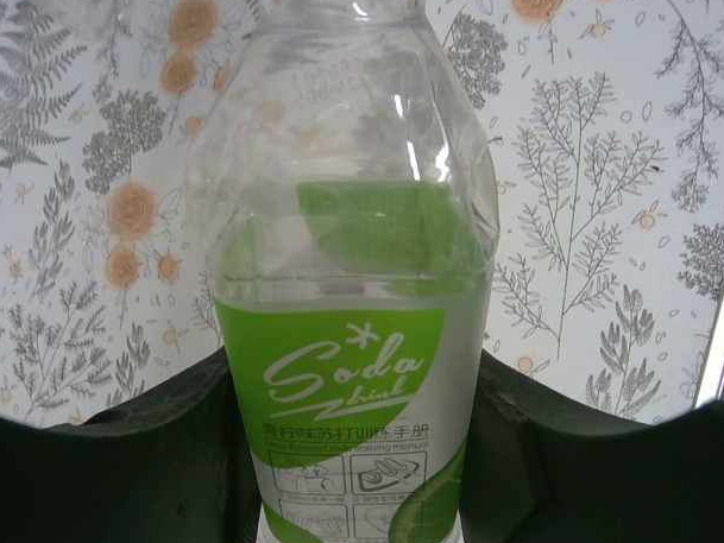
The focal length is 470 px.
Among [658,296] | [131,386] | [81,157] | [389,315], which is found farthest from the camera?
[81,157]

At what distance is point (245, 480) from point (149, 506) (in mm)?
46

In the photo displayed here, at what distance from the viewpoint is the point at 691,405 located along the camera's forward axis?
0.256 metres

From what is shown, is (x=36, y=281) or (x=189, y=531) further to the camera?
(x=36, y=281)

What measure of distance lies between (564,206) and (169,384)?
250 millimetres

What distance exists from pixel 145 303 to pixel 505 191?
25.7 centimetres

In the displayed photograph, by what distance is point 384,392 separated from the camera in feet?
0.273

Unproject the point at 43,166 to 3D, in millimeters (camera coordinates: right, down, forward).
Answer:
(-250, -82, 358)

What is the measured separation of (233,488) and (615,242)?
9.90 inches

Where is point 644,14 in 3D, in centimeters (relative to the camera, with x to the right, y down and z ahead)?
(16.7, -15.1, 27.5)

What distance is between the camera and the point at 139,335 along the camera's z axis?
0.329 m

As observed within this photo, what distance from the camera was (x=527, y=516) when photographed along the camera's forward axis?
2.62 inches

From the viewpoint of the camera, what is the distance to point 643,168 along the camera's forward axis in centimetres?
26.9

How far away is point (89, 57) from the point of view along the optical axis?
356 mm

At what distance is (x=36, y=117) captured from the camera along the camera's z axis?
362 millimetres

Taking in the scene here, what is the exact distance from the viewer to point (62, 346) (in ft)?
1.124

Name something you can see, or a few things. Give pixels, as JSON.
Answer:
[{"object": "green label", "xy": [352, 259]}]
